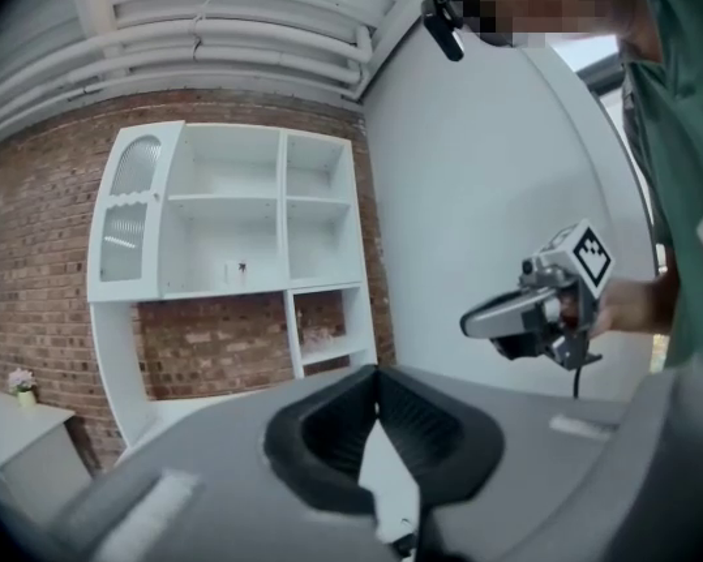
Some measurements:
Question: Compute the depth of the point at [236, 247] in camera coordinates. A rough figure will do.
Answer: approx. 78 cm

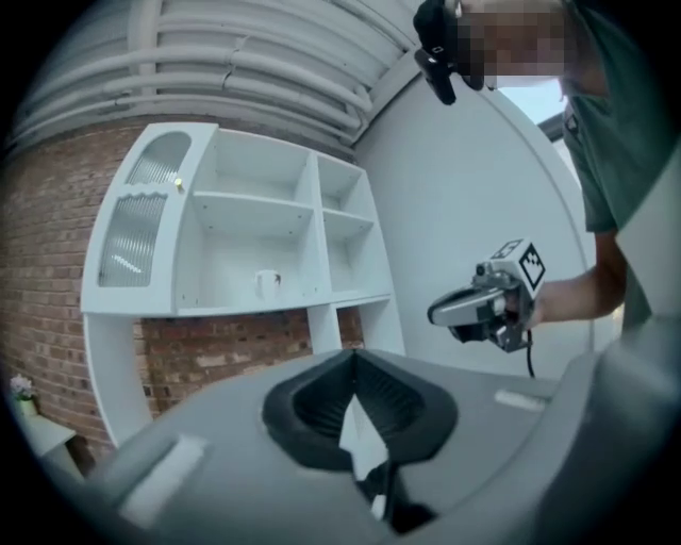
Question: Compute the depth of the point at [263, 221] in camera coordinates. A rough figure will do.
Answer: approx. 50 cm

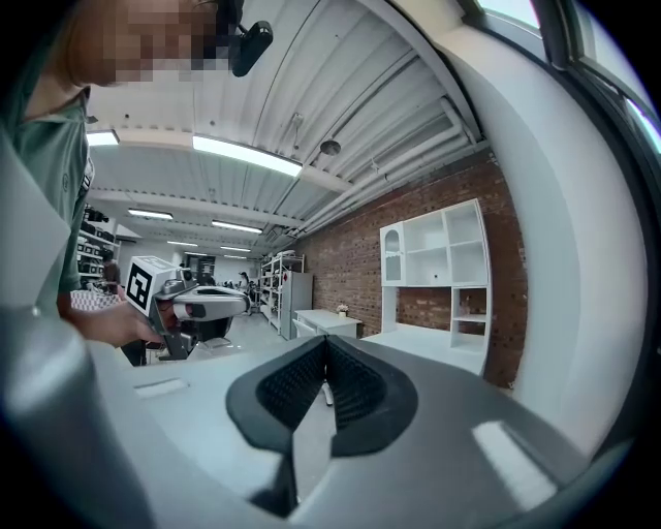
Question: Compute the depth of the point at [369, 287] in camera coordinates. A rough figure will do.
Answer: approx. 214 cm

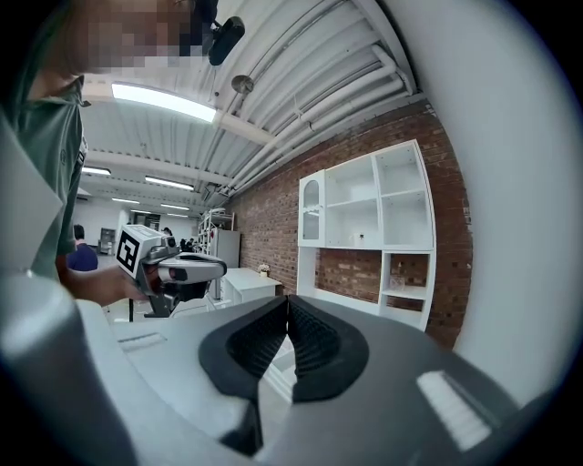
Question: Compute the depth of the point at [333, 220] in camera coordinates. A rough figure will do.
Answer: approx. 111 cm

